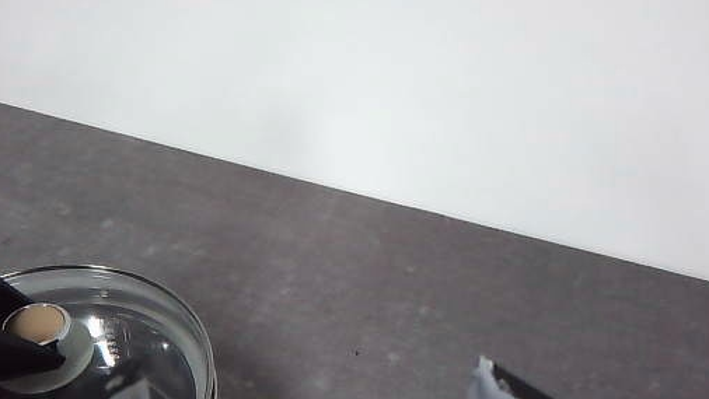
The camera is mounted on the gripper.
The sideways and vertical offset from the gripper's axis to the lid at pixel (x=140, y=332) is 14.3cm to the left and 18.3cm down.
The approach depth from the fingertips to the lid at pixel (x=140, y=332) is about 35.6cm.
